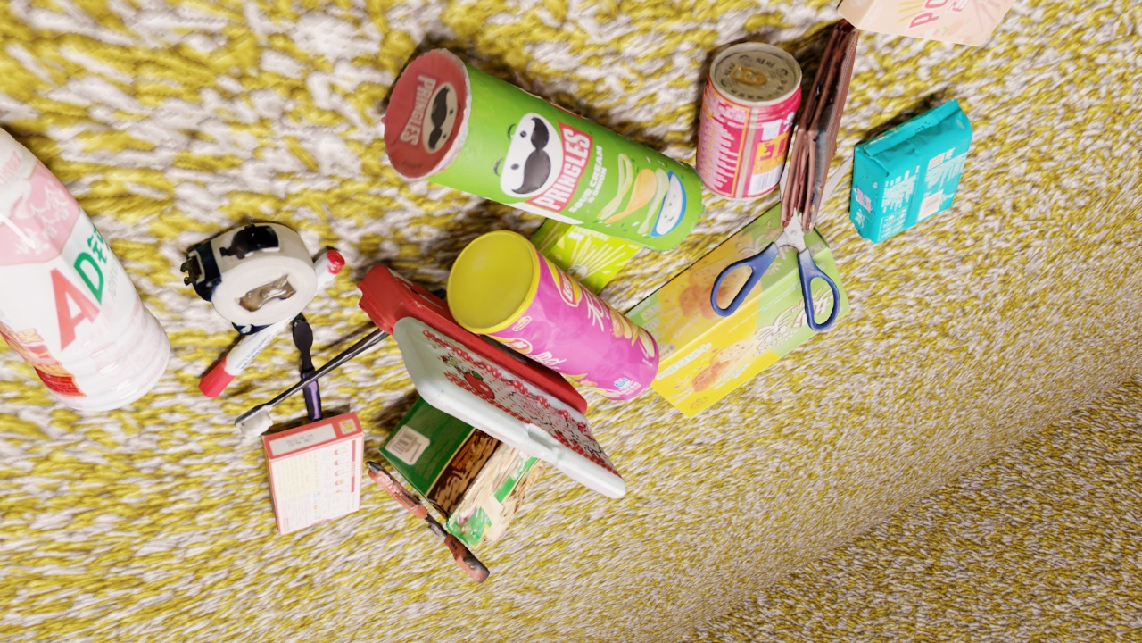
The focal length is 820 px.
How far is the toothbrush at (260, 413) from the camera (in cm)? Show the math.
Opposite edges: (240, 428), (388, 334)
Real size across the line of sight ≈ 13.0 cm
Size in the image = √((388 − 240)² + (428 − 334)²) = 175 px
Depth = focal length × real size / size in the image = 820 × 13.0 / 175 = 60.9 cm
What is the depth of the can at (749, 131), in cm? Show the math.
Opposite edges: (767, 43), (726, 197)
Real size across the line of sight ≈ 11.2 cm
Size in the image = √((767 − 726)² + (197 − 43)²) = 159 px
Depth = focal length × real size / size in the image = 820 × 11.2 / 159 = 57.8 cm
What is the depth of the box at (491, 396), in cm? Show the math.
Opposite edges: (362, 309), (618, 472)
Real size across the line of sight ≈ 21.3 cm
Size in the image = √((618 − 362)² + (472 − 309)²) = 303 px
Depth = focal length × real size / size in the image = 820 × 21.3 / 303 = 57.6 cm
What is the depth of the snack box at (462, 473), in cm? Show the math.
Opposite edges: (392, 431), (517, 511)
Real size across the line of sight ≈ 12.9 cm
Size in the image = √((517 − 392)² + (511 − 431)²) = 148 px
Depth = focal length × real size / size in the image = 820 × 12.9 / 148 = 71.5 cm
